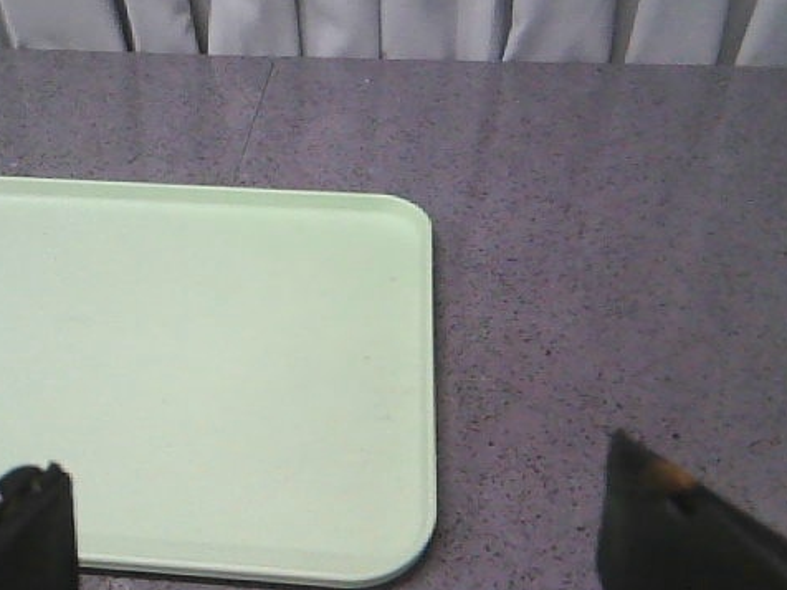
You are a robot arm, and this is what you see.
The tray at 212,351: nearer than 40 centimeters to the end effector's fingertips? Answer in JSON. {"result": true}
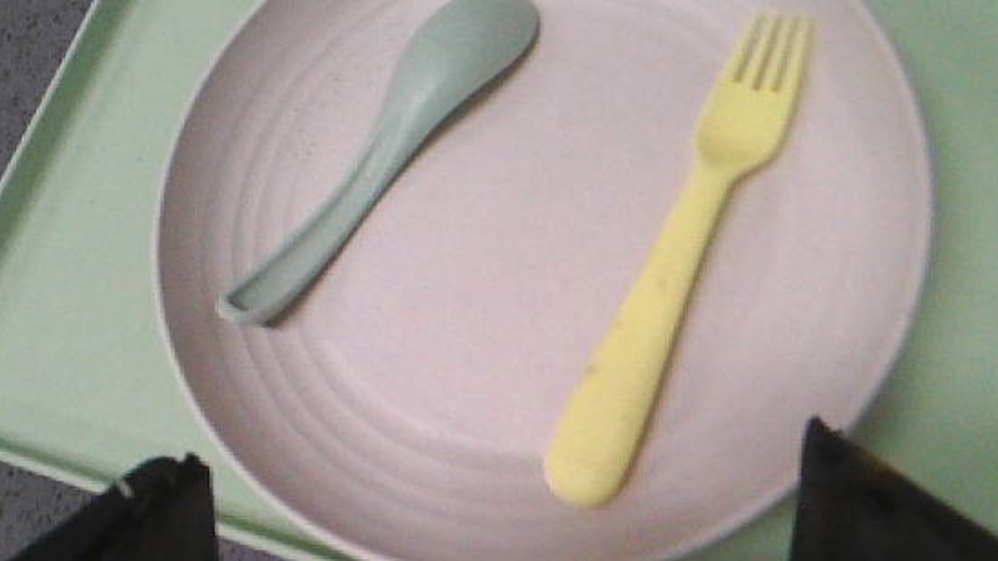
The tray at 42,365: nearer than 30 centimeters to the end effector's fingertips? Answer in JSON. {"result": true}
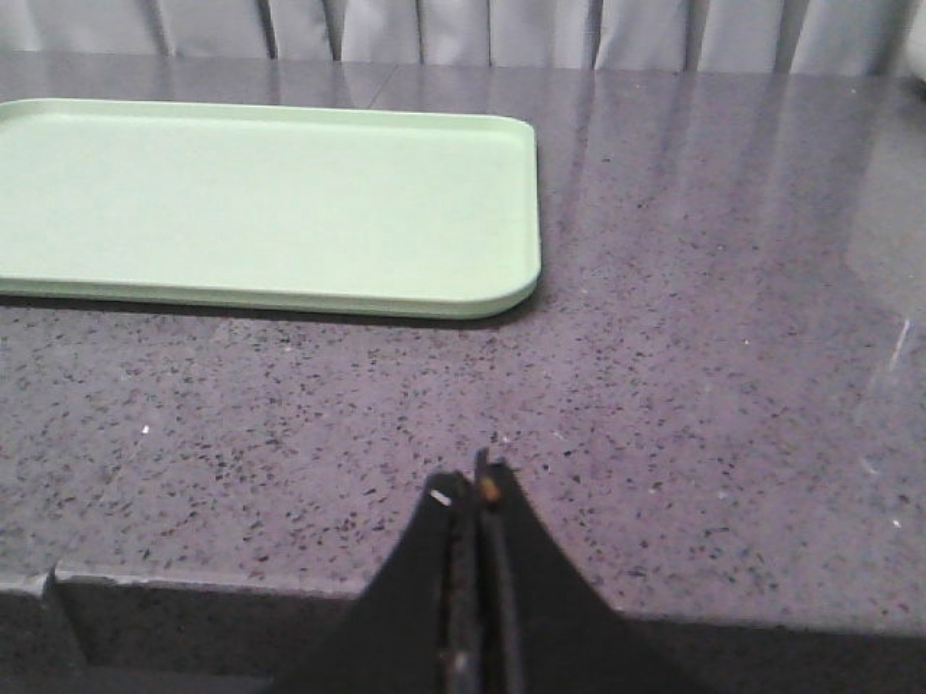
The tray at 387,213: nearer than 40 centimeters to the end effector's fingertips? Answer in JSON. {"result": true}
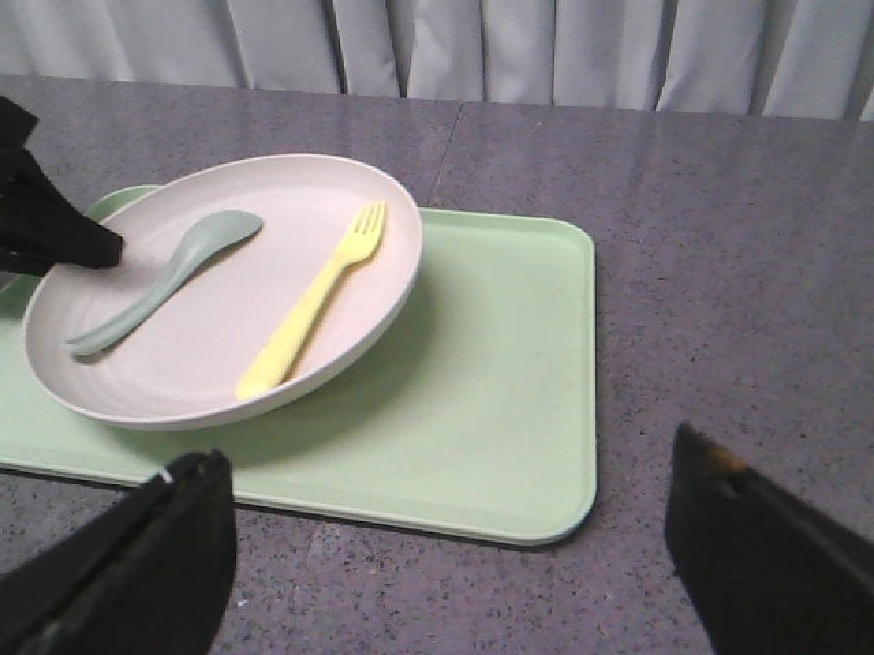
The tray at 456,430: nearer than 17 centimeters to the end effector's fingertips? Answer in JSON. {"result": false}
